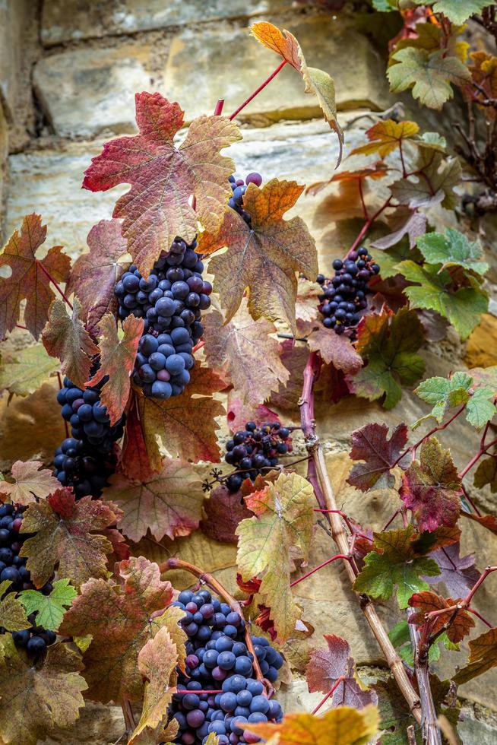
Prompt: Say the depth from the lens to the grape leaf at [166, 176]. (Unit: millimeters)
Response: Approximately 1061 millimeters.

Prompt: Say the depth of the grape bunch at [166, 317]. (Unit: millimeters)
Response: Approximately 1050 millimeters.

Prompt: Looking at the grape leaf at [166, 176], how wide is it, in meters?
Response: Approximately 0.141 meters.

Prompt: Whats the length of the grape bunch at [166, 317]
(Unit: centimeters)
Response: Approximately 14.4 centimeters.

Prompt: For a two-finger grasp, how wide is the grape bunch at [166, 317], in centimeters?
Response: Approximately 7.4 centimeters.

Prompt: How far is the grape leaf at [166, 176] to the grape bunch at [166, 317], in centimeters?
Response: Approximately 12.7 centimeters.

